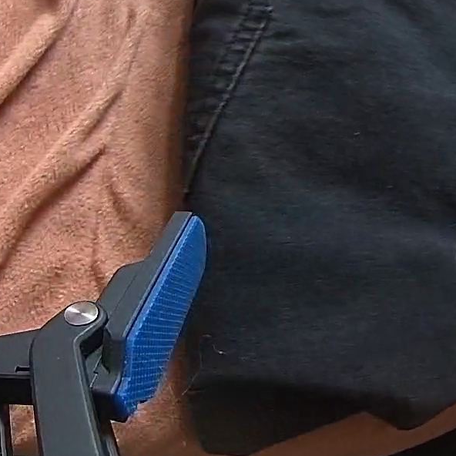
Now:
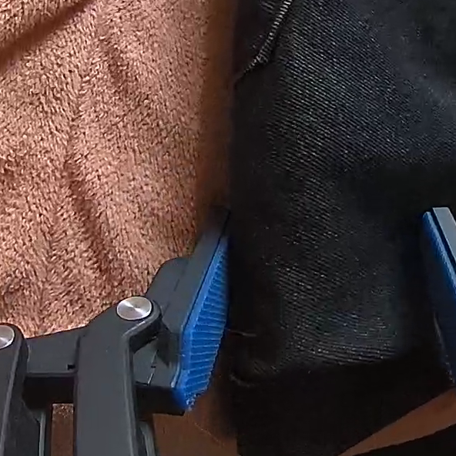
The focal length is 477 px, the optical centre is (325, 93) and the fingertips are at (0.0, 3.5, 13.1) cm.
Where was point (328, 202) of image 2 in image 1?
[229, 277]
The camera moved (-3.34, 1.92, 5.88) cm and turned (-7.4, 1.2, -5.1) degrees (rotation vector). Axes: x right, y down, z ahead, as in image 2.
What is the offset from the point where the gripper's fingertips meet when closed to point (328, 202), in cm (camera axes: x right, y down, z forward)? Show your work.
Same point in image 1: (229, 277)
Lens distortion: too large to triangulate
Depth ≈ 9.8 cm
Right of the camera = (x - centre x) · depth / focal length = (328 - 325) · 9.8 / 477 = 0.1 cm
Down from the camera = (y - centre y) · depth / focal length = (202 - 93) · 9.8 / 477 = 2.2 cm
From the fingertips = (right, down, depth) - fingertips = (0.1, 2.2, 9.8) - (0.0, 3.5, 13.1) = (0.1, -1.3, -3.3) cm
Would closing now pinch that exact spot? no
